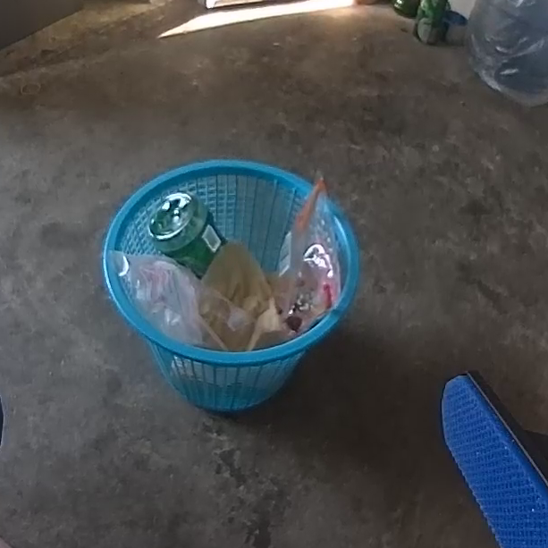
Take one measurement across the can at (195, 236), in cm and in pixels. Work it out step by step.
Actual size ≈ 7.9 cm
Endpoints: (155, 210), (217, 251)
Apparent size = √((217 - 155)² + (251 - 210)²) = 74 px
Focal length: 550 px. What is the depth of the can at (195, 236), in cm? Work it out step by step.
Depth = focal length · actual size / apparent size = 550 · 7.9 / 74 = 58.7 cm
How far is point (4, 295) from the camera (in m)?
0.744
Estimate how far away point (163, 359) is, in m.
0.583
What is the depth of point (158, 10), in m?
1.295
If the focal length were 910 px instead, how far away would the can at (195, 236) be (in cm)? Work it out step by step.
Depth = focal length · actual size / apparent size = 910 · 7.9 / 74 = 97.1 cm
